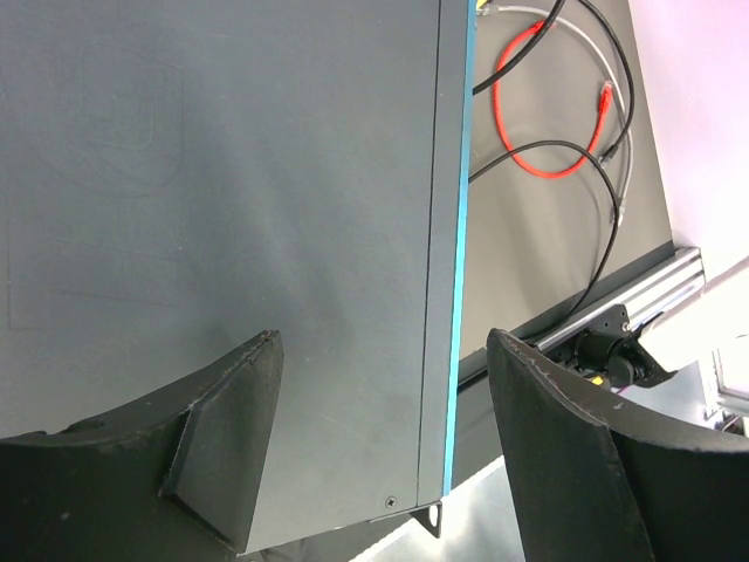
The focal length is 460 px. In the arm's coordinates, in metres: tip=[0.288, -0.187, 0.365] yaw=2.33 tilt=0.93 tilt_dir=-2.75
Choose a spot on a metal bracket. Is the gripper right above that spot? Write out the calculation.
Metal bracket: at (430, 514)
Where the gripper would land: (338, 325)
Gap right in the image ≈ 0.052 m
Gap up in the image ≈ -0.098 m
Image right, in the arm's axes = (cos(yaw), sin(yaw)) = (cos(2.33), sin(2.33)) = (-0.688, 0.725)
Image up, in the arm's axes = (-sin(yaw), cos(yaw)) = (-0.725, -0.688)
Move = gap right × image right + gap up × image up = 0.052 × (-0.688, 0.725) + (-0.098) × (-0.725, -0.688) = (0.035, 0.105) m
Target = tip + move = (0.288, -0.187) + (0.035, 0.105) = (0.323, -0.082) m
Distance to move = √(0.035² + 0.105²) = 0.111 m
Lined up (within 0.02 m)? 0.111 ≥ 0.02, so no
